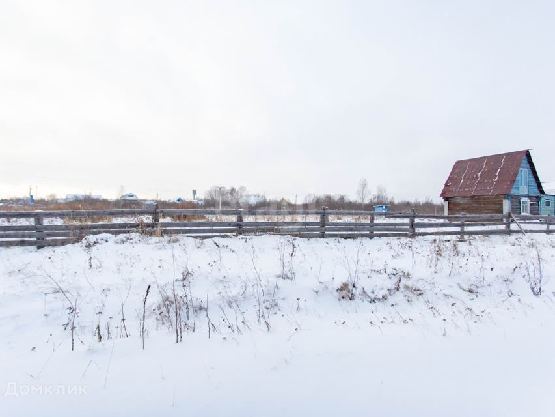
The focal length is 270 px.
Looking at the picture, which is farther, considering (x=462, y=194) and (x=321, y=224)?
(x=462, y=194)

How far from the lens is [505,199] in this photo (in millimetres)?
25459

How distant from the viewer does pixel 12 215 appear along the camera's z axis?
319 inches

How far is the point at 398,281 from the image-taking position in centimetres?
603

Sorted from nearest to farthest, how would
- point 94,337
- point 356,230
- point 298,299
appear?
1. point 94,337
2. point 298,299
3. point 356,230

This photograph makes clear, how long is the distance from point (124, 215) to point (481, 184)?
31.7m

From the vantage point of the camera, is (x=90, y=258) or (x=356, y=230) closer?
(x=90, y=258)

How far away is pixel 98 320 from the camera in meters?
4.26

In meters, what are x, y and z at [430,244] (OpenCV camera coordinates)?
(5.79, 1.35, 10.51)

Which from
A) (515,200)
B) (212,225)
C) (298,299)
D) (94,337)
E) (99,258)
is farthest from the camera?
(515,200)

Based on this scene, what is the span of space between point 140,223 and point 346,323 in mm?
7827

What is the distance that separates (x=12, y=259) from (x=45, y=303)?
12.3 feet

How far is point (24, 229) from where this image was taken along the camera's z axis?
784 cm

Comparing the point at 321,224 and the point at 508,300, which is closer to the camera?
the point at 508,300

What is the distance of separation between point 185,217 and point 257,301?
945 centimetres

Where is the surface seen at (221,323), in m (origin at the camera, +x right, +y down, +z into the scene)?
(-0.95, 1.93, 4.48)

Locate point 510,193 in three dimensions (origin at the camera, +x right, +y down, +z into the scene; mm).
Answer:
(20749, -1302, 25026)

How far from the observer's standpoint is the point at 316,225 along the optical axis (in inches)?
431

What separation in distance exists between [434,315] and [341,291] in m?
1.67

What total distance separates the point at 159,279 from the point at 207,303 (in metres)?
1.48

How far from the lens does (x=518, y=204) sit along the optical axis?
26116 millimetres

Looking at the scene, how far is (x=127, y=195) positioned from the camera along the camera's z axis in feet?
210

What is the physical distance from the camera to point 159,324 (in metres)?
4.30
